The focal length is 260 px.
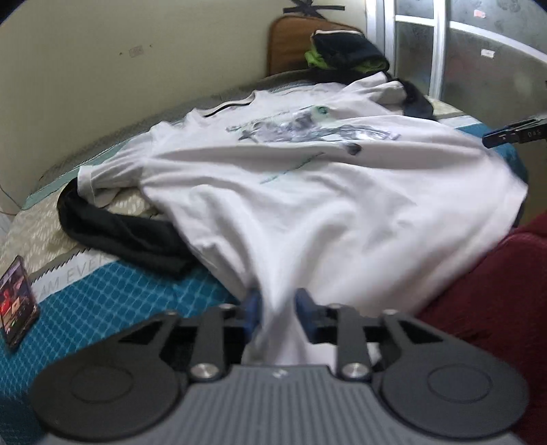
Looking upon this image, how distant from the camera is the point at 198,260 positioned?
21.7 centimetres

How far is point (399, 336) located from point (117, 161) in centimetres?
39.2

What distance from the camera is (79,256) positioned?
0.233m

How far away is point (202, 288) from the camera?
201 millimetres

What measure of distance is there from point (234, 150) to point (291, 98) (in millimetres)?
328

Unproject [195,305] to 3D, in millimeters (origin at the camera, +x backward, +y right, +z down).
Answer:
(-190, -66, 57)

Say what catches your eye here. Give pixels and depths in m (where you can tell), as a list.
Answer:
- white T-shirt (307, 191)
- phone (17, 304)
- black garment (130, 236): 0.238 m
- wooden headboard (287, 45): 0.585 m
- bed (136, 291): 0.199 m

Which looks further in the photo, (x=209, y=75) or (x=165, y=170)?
(x=209, y=75)

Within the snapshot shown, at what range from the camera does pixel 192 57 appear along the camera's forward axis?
0.523m

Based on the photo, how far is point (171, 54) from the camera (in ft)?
1.610

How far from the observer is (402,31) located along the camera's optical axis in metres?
0.587

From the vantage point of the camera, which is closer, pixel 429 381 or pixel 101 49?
pixel 429 381

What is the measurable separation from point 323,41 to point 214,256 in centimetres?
63.3

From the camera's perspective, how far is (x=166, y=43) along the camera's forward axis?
46.5 centimetres

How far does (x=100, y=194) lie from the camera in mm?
306

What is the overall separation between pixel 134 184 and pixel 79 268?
15.1cm

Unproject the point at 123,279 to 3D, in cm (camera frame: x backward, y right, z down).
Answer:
(-20.8, -14.6, 4.4)

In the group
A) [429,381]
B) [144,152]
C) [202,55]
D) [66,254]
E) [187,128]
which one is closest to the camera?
[429,381]
